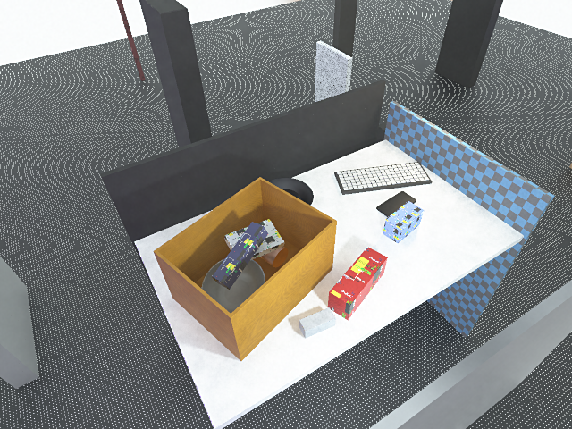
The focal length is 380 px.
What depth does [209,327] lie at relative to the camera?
1.045 metres

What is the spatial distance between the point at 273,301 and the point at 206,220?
0.305 m

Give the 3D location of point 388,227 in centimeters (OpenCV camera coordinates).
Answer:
(34.2, 4.3, 128.3)

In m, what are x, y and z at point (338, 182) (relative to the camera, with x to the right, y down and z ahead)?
(0.205, -0.125, 1.509)

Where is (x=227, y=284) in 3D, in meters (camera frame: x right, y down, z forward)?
(-0.154, 0.185, 1.014)

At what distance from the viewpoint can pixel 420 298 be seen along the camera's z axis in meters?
1.137

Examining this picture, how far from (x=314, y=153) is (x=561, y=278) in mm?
1483

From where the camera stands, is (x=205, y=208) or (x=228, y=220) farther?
(x=205, y=208)

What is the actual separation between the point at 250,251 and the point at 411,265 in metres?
0.527

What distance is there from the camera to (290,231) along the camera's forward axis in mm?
1251

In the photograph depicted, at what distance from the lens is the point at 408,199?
1429mm

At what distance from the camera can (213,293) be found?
1.106m

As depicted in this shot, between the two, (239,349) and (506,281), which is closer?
(239,349)

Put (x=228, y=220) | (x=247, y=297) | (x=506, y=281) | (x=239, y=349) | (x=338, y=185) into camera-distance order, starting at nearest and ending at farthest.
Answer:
(x=239, y=349), (x=247, y=297), (x=228, y=220), (x=338, y=185), (x=506, y=281)

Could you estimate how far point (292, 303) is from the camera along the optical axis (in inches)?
43.27

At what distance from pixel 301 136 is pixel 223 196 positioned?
394mm

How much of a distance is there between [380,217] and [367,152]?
1.308 feet

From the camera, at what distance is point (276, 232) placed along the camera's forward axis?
1.153m

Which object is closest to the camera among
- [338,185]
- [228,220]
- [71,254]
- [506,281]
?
[228,220]

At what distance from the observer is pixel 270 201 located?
4.059ft

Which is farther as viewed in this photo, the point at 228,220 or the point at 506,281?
the point at 506,281

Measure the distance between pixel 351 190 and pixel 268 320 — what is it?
649mm

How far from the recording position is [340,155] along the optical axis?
68.81 inches
